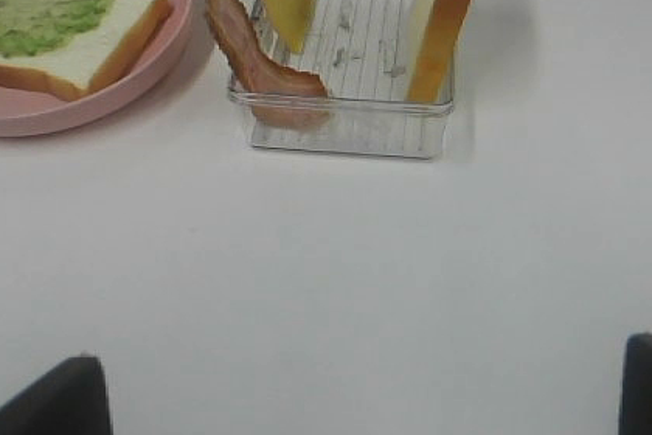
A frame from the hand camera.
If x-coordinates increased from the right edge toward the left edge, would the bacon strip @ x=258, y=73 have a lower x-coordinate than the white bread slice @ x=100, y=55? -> yes
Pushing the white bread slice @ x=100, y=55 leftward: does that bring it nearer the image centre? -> no
